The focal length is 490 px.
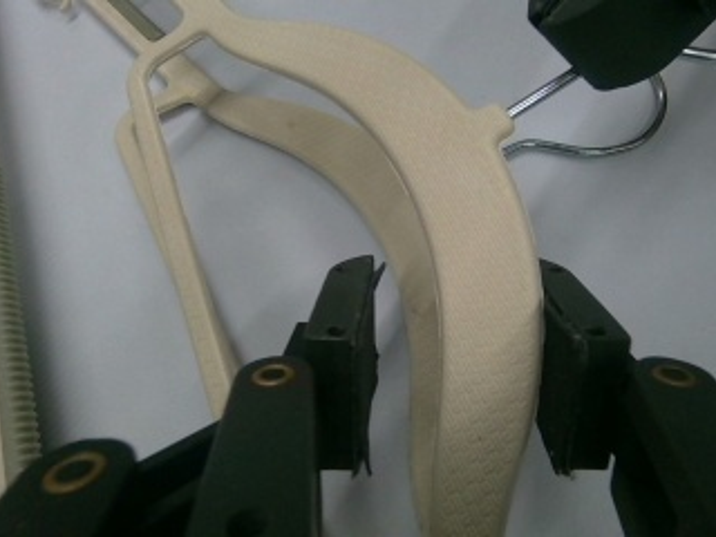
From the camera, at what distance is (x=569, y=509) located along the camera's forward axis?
0.100 m

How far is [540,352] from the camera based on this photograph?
0.076 meters

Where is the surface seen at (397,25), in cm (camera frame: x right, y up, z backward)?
(1.4, 8.3, -16.4)

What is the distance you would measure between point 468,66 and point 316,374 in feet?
0.396

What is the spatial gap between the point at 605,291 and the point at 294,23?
0.332 ft

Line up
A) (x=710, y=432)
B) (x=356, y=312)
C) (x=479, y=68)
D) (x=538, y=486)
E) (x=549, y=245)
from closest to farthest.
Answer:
(x=710, y=432)
(x=356, y=312)
(x=538, y=486)
(x=549, y=245)
(x=479, y=68)

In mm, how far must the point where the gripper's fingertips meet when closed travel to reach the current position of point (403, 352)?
16

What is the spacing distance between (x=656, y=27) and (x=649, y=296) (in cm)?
6.4

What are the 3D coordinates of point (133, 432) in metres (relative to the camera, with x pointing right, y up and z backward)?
(-0.054, -0.039, -0.120)

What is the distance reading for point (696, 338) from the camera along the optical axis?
0.359 feet

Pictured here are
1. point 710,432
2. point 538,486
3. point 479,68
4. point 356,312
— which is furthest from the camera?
point 479,68

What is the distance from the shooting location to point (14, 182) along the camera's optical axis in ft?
0.519

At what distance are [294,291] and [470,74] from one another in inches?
3.47

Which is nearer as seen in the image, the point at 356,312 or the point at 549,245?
the point at 356,312

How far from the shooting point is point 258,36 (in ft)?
0.404

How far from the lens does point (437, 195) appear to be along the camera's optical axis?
3.65 inches

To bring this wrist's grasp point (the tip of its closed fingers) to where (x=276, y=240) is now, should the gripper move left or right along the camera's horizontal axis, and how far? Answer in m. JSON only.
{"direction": "left", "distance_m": 0.041}

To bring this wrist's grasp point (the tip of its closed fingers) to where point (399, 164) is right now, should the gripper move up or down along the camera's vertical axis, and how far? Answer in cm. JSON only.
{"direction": "up", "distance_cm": 2.8}

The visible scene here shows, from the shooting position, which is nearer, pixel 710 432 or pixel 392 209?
pixel 710 432

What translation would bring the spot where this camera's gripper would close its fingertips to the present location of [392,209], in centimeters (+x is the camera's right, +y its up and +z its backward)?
(-0.9, 2.3, -1.8)

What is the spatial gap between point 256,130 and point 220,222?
3.1cm

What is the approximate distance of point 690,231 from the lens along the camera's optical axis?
120mm

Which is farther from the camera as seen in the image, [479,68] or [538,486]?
[479,68]

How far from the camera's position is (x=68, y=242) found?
0.146 meters

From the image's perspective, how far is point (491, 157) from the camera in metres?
0.091

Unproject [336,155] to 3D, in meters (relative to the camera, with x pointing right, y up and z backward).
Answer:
(-0.006, 0.033, -0.141)
